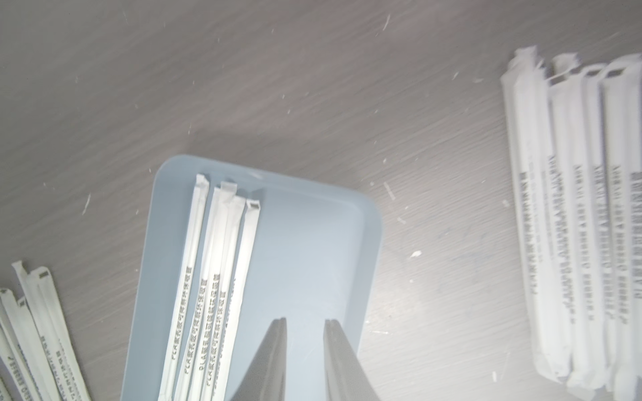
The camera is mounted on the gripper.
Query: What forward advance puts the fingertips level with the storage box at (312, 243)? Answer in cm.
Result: 10.5
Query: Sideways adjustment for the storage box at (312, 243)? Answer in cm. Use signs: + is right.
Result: -0.1
